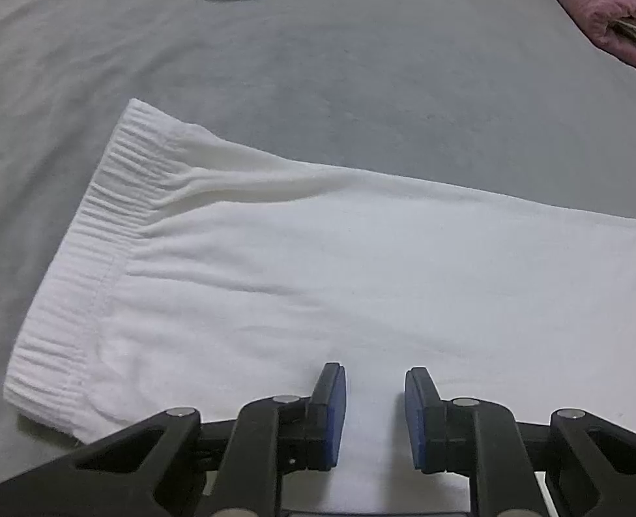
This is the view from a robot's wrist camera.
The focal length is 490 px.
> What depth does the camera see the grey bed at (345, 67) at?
Close to 32.0 cm.
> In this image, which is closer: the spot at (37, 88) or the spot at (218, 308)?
Looks like the spot at (218, 308).
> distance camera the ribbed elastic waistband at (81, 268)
I'd estimate 15.0 cm.
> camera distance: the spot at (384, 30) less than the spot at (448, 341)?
No
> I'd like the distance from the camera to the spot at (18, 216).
Somewhere near 17.2 cm.
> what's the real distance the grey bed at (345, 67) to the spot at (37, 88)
Best guess: 20.3 cm.
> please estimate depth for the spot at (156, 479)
The depth is 7.0 cm.
